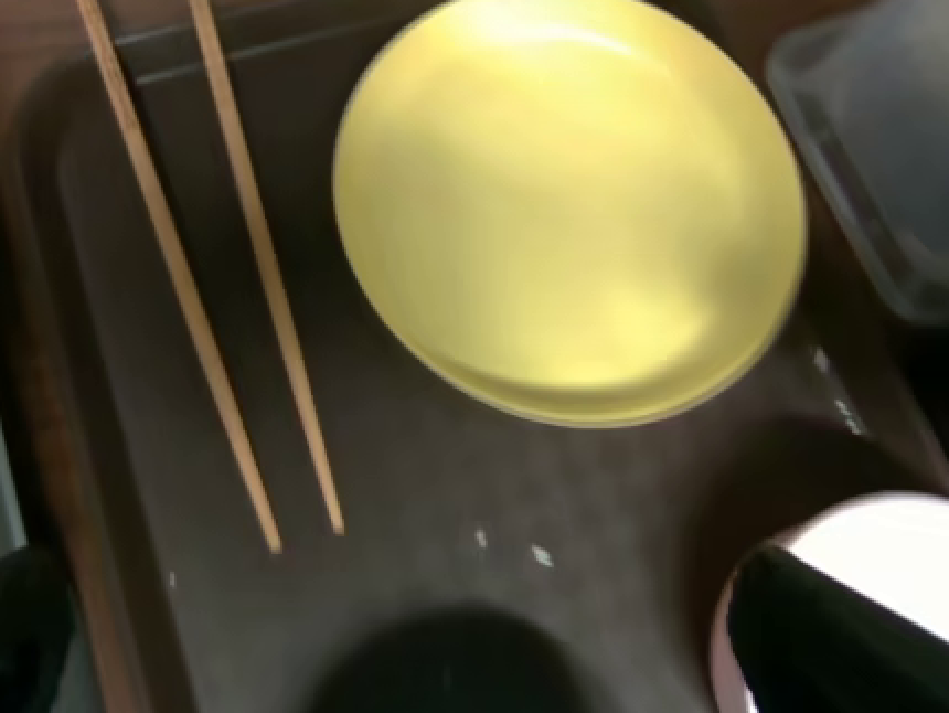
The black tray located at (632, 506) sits 0.267 m from the camera.
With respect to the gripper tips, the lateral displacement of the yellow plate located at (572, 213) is 0.074 m to the right.
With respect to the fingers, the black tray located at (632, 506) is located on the right.
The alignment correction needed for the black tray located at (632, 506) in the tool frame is 0.091 m to the right and 0.103 m down.
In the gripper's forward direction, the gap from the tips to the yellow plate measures 0.211 m.
